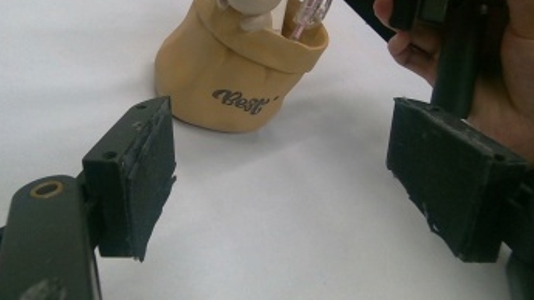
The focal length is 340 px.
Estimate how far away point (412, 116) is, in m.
0.09
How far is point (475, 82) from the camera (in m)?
0.22
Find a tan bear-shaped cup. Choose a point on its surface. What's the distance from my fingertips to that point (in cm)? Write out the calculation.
Where the fingertips would meet: at (278, 133), depth ≈ 11.2 cm
Tan bear-shaped cup: at (229, 65), depth ≈ 17.1 cm
Ahead = object depth − fingertip depth = 17.1 − 11.2 = 5.9 cm
Right of the fingertips ≈ -1.9 cm
Down from the fingertips ≈ -3.1 cm
Distance = √(ahead² + right² + down²) = √(5.9² + (-1.9)² + (-3.1)²) = 6.9 cm
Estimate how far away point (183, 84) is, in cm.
18.3
